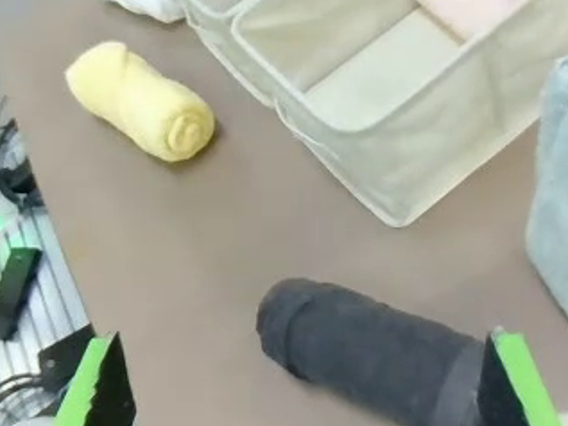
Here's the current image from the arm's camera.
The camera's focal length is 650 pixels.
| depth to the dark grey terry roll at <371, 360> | 45.8 cm |
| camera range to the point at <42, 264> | 95.6 cm |
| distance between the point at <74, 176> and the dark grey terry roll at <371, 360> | 49.6 cm |
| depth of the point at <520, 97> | 54.2 cm |
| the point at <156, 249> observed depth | 68.3 cm |
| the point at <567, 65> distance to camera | 35.8 cm |
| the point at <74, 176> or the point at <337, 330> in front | The point at <337, 330> |
